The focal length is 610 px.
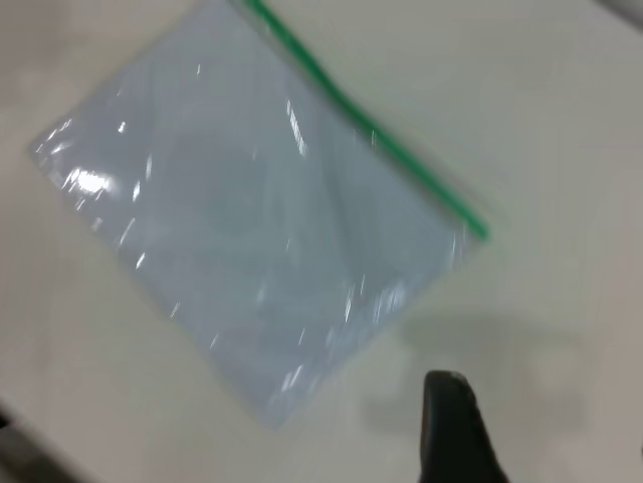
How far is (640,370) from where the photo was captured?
1.488 feet

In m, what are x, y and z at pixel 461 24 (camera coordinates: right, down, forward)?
(0.119, -0.182, 0.504)

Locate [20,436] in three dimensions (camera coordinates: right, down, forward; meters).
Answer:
(-0.238, 0.153, 0.498)

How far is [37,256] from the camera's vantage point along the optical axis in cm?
52.2

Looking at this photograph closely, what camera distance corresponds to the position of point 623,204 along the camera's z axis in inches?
18.52

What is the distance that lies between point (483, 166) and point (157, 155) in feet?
0.88

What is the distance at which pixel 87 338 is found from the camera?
508mm

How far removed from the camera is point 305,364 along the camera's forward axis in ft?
1.57

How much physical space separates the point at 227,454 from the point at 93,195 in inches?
9.49

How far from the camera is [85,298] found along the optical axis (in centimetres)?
51.3

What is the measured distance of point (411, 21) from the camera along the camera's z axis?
0.51 metres

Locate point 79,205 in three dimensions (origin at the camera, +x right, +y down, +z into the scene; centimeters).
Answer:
(-20.0, -3.5, 52.2)

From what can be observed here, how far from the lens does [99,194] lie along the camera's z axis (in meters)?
0.52

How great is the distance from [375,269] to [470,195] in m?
0.10

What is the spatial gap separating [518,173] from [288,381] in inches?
9.57

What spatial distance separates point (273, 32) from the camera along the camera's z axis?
52.0 cm

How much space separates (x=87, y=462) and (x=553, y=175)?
1.413ft

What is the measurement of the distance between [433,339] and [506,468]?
10.6cm
